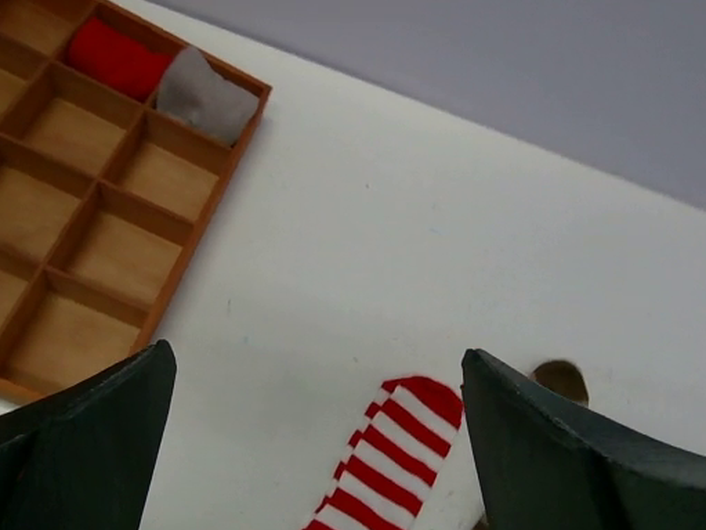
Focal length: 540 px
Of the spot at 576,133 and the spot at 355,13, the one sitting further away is the spot at 576,133.
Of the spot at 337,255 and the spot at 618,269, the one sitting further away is the spot at 618,269.
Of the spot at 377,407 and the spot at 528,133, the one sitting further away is the spot at 528,133.
